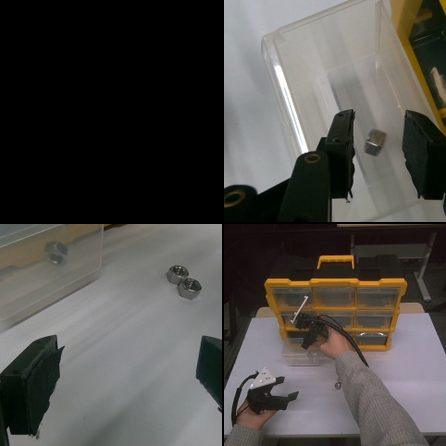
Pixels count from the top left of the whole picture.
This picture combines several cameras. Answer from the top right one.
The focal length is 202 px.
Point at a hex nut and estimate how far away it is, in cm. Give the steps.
Pixel: (375, 142)
Endpoints: (370, 155), (379, 130)
Size in pixels = √((379 − 370)² + (155 − 130)²) = 27 px
Physical size ≈ 2.4 cm
Depth = focal length × physical size / size in pixels = 202 × 2.4 / 27 = 18.0 cm
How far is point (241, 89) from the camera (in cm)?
22.6
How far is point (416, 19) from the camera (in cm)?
17.1
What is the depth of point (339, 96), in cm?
21.9
